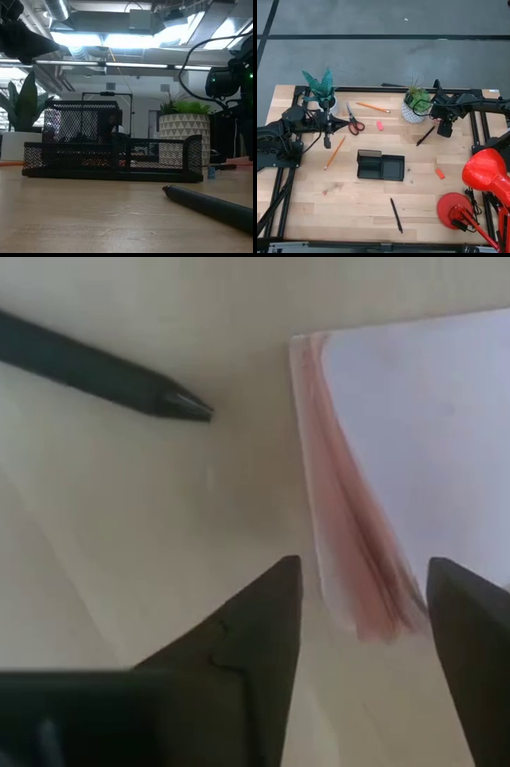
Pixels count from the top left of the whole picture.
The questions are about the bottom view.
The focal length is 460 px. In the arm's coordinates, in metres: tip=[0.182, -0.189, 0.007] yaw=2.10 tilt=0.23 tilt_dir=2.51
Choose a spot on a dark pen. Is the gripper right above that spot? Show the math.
Dark pen: pixel (20, 348)
Spot straight below the gripper: (342, 569)
Gap right in the image ≈ -0.069 m
Gap up in the image ≈ 0.054 m
Image right, in the arm's axes = (cos(yaw), sin(yaw)) = (cos(2.10), sin(2.10)) = (-0.505, 0.863)
Image up, in the arm's axes = (-sin(yaw), cos(yaw)) = (-0.863, -0.505)
Move = gap right × image right + gap up × image up = -0.069 × (-0.505, 0.863) + 0.054 × (-0.863, -0.505) = (-0.012, -0.087) m
New position = tip + move = (0.182, -0.189) + (-0.012, -0.087) = (0.170, -0.276) m
Length of the move = √((-0.012)² + (-0.087)²) = 0.088 m
Lined up (within 0.02 m)? 0.088 ≥ 0.02, so no
